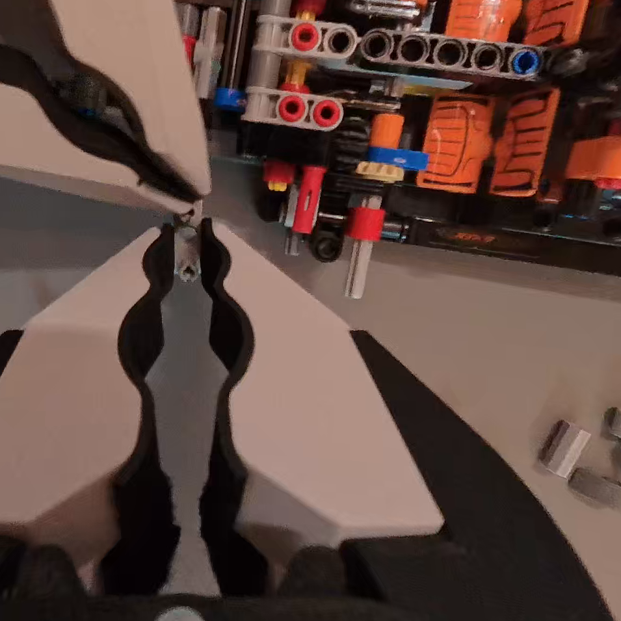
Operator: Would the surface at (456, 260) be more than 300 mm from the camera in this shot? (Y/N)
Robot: N
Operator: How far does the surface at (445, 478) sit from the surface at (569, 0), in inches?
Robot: 4.2 in
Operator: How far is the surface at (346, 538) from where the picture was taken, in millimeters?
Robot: 67 mm
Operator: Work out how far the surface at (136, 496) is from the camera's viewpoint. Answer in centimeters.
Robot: 7.0 cm
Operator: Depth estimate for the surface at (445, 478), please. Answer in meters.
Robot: 0.077 m
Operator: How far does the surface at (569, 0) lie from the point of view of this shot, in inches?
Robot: 4.9 in
